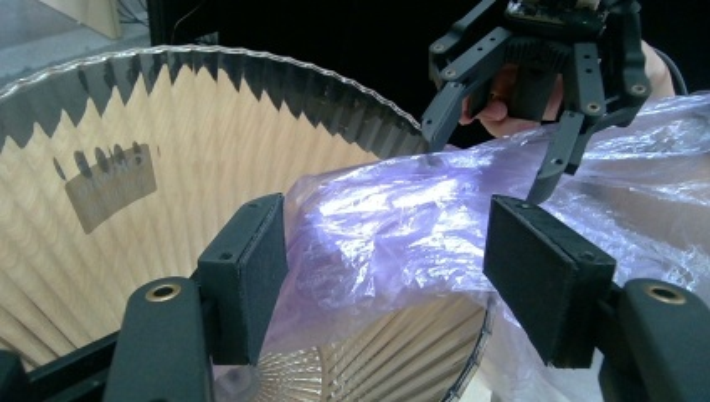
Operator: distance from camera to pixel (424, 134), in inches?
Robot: 6.5 in
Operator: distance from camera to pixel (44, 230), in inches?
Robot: 6.3 in
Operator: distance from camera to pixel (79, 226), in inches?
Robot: 7.1 in
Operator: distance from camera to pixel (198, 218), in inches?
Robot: 9.4 in
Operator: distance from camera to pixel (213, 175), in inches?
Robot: 9.2 in
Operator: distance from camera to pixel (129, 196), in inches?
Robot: 8.1 in
